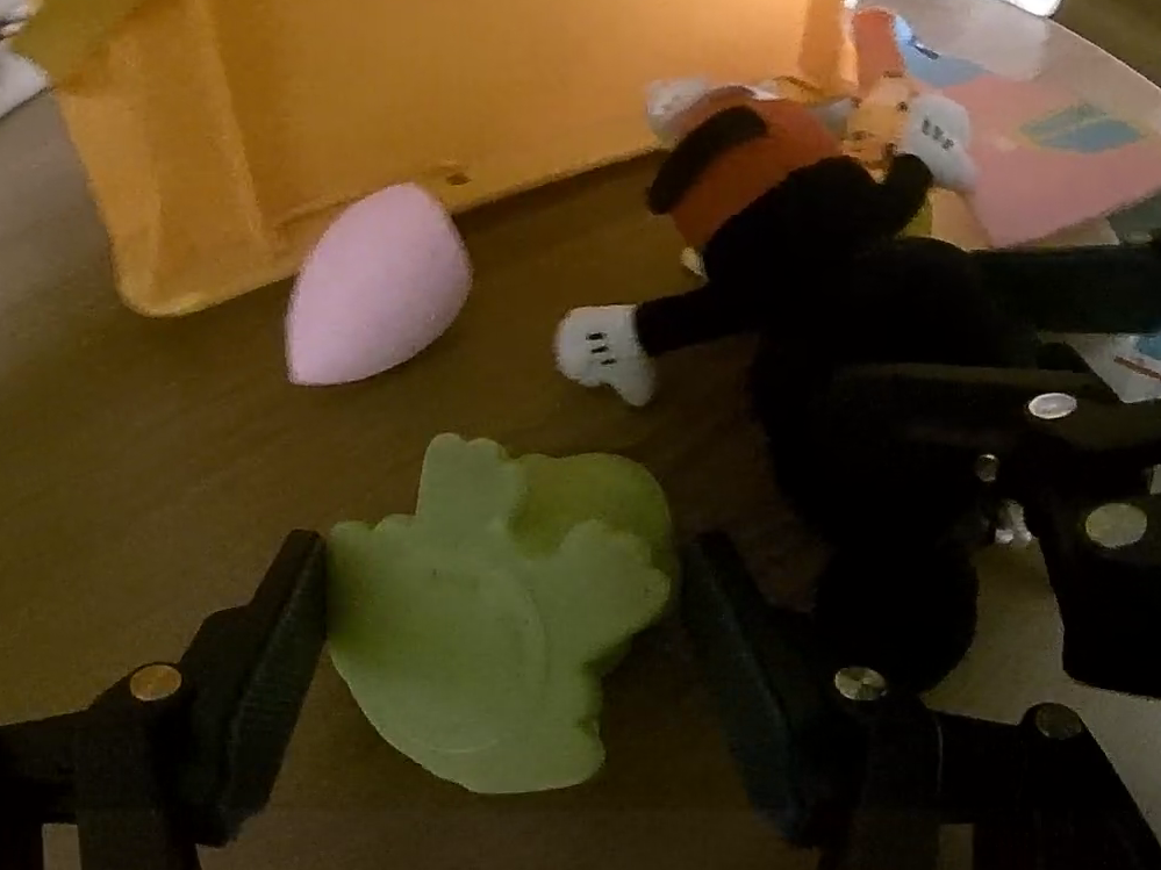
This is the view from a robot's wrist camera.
> If a point cloud filter discards everything beyond a cutoff distance, which of the pink sponge located at x=377, y=295 or the green sponge located at x=504, y=620 could survive while the other is cut?
the green sponge
> Turn the image a quarter turn counterclockwise. Which of the pink sponge located at x=377, y=295 or the green sponge located at x=504, y=620 would then be further left?
the pink sponge
